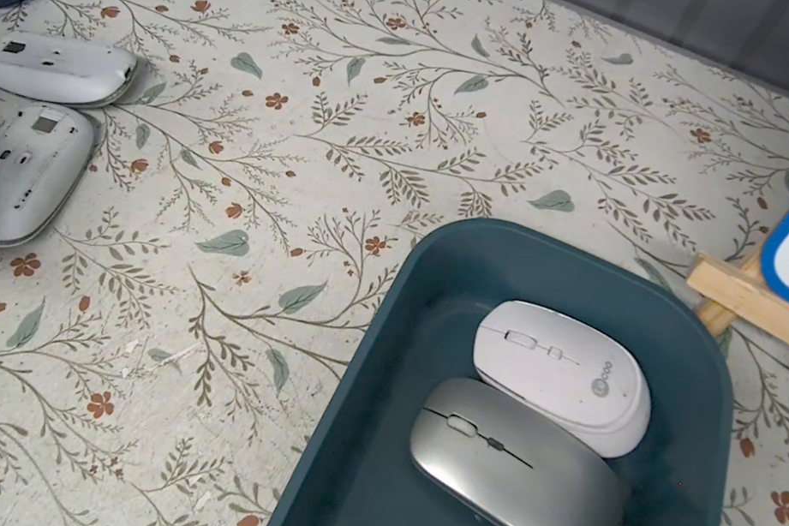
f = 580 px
Question: A horizontal line sweeps down the photo from the top edge. Which of the white mouse located at (559, 376) or the silver mouse located at (515, 473) does it touch first?
Answer: the white mouse

Question: Should a person facing the camera turn right to look at the silver mouse located at (515, 473)?
Answer: no

Question: Suppose another picture is butted against this photo's left edge. Is the silver mouse located at (515, 473) nearer that shared border than the opposite edge?
Answer: no

